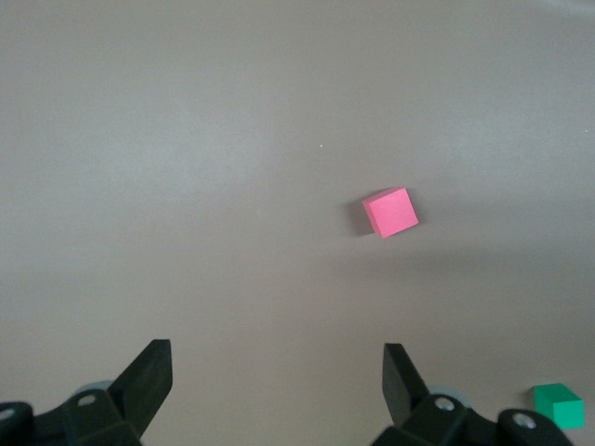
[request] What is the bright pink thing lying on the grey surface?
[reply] A small cube-shaped block
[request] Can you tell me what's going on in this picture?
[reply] Two black gripper fingers reach in from the bottom edge over a plain greyish surface, with a pink block near the middle and a green block at the lower right.
[request] Which is closer to the camera if you compare the red cube at (390, 211) and the spot at pixel (446, 419)? Use a full sentence.
[reply] The nearer to the camera, of the red cube at (390, 211) and the spot at pixel (446, 419), is the spot at pixel (446, 419).
[request] The spot at pixel (353, 51) is how far from the camera? A rough figure will do. Tell me briefly.
[reply] The spot at pixel (353, 51) sits 57 cm from the camera.
[request] Give me the direct distance from the spot at pixel (21, 106) to the red cube at (390, 211). A rough figure will do. Use a full sentence.
[reply] Measured in 3D, the distance from the spot at pixel (21, 106) to the red cube at (390, 211) is 62 cm.
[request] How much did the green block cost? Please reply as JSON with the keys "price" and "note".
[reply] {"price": null, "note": "The photo doesn't show what the block cost."}
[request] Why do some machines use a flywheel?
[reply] A flywheel stores rotational energy and helps keep the machine's speed steady.
